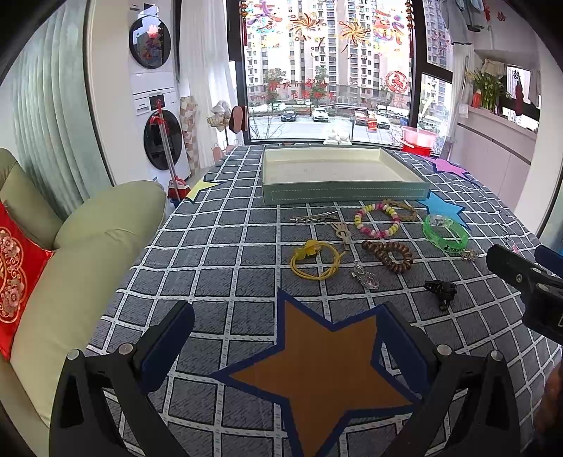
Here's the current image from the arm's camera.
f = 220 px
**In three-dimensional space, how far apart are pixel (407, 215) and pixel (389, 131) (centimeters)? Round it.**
213 cm

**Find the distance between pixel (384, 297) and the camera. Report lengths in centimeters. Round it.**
19 cm

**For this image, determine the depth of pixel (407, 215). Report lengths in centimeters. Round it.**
29 cm

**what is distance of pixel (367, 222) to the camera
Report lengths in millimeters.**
280 mm

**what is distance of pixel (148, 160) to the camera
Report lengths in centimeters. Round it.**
124 cm

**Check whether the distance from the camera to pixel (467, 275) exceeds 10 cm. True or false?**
true

